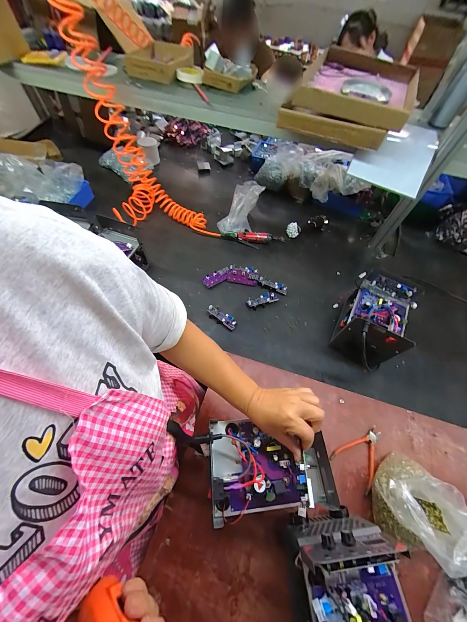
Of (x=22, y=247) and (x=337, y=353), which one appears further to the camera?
(x=337, y=353)

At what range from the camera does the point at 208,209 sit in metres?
1.09

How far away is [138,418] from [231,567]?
0.46m

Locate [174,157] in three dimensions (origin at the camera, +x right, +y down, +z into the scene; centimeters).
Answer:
(-29.9, -78.1, 117.4)

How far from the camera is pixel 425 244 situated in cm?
101.7

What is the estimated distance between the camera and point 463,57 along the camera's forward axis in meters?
0.72

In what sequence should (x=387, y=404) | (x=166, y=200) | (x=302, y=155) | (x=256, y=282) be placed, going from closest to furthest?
1. (x=387, y=404)
2. (x=256, y=282)
3. (x=166, y=200)
4. (x=302, y=155)

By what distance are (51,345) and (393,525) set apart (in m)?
0.67

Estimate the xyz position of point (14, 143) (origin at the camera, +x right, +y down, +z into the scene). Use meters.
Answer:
(-0.884, -0.674, 0.929)

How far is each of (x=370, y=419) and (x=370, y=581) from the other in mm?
320

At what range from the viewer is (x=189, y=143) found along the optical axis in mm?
1257

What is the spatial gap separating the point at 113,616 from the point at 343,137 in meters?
0.98

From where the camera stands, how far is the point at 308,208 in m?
1.07

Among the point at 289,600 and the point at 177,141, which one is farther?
the point at 177,141

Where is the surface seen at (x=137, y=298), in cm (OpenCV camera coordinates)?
(-11.1, -1.5, 26.4)

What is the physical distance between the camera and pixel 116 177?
1.12 meters

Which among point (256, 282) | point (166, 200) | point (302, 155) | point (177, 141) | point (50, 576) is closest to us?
point (50, 576)

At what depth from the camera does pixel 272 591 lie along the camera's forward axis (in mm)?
442

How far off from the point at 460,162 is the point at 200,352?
93.3cm

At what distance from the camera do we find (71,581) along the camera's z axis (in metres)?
0.17

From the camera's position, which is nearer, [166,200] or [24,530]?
[24,530]

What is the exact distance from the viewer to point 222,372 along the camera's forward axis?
42.5cm

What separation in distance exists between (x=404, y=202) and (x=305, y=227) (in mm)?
366
